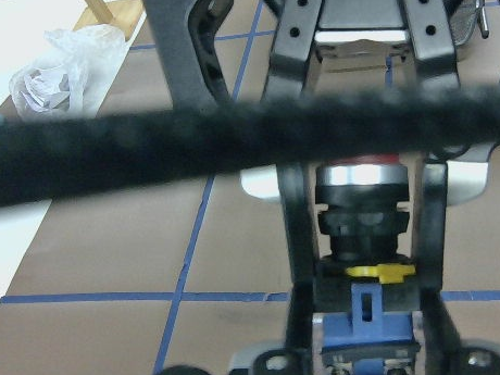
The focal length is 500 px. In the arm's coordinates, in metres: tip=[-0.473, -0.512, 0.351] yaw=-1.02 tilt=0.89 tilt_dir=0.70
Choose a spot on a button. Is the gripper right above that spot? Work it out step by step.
Button: pixel (362, 201)
Spot straight below the gripper: (362, 317)
Offset right in the image ≈ 0.007 m
Offset up in the image ≈ 0.017 m
Image right, in the arm's axes = (cos(yaw), sin(yaw)) = (cos(-1.02), sin(-1.02)) = (0.523, -0.852)
Image up, in the arm's axes = (-sin(yaw), cos(yaw)) = (0.852, 0.523)
Move = offset right * image right + offset up * image up = 0.007 * (0.523, -0.852) + 0.017 * (0.852, 0.523) = (0.018, 0.003) m
Target = tip + move = (-0.473, -0.512) + (0.018, 0.003) = (-0.455, -0.509) m
Distance to move = sqrt(0.018^2 + 0.003^2) = 0.018 m
Lined up (within 0.02 m)? 0.018 < 0.02, so yes
